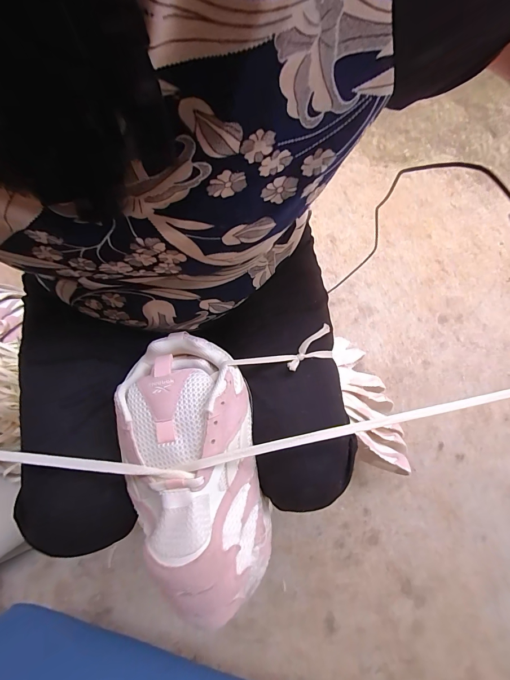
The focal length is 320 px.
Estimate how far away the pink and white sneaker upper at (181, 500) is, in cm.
29.2
